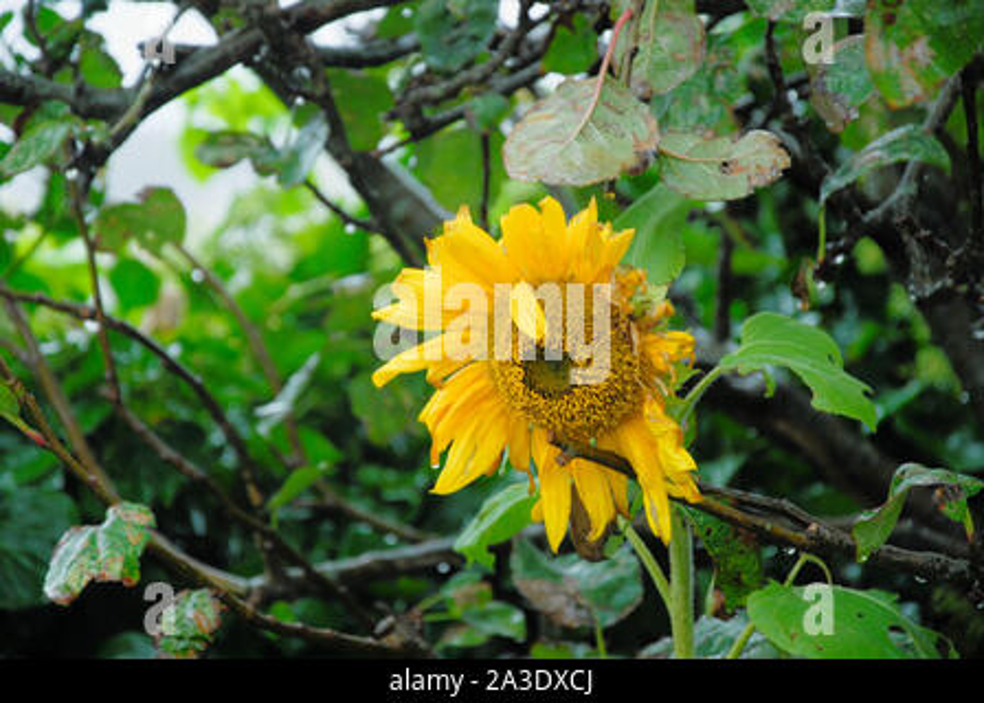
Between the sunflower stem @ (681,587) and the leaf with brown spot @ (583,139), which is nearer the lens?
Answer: It's the leaf with brown spot.
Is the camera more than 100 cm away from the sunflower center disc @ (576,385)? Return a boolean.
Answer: False
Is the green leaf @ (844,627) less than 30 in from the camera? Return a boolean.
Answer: True
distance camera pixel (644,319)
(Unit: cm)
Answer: Roughly 55.9 cm from the viewpoint.
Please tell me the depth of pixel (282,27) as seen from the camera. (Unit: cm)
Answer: Around 73.3 cm.
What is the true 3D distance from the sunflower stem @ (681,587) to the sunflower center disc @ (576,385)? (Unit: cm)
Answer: approx 12.3 cm
